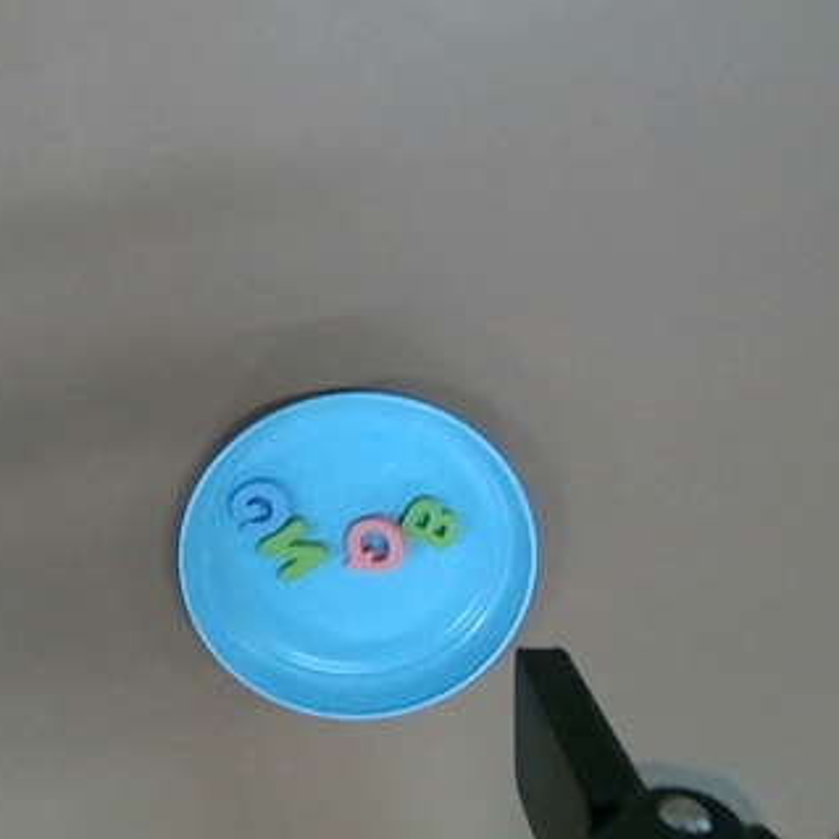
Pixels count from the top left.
width of the blue plate in scene (inches): 8
